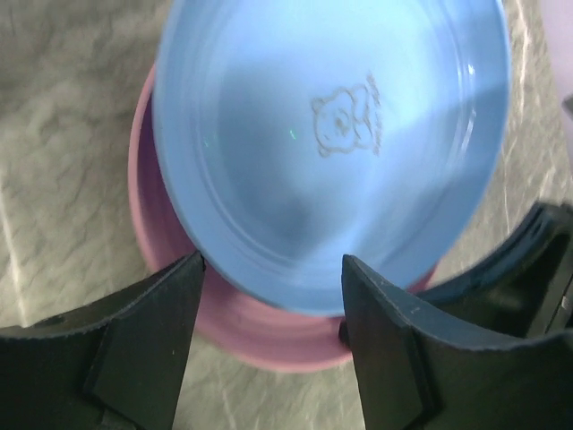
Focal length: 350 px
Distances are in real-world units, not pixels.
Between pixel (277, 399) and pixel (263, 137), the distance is 0.153 m.
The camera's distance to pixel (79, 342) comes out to 0.061 m.
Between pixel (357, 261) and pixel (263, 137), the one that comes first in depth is pixel (357, 261).
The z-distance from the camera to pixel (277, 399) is 0.208 m.
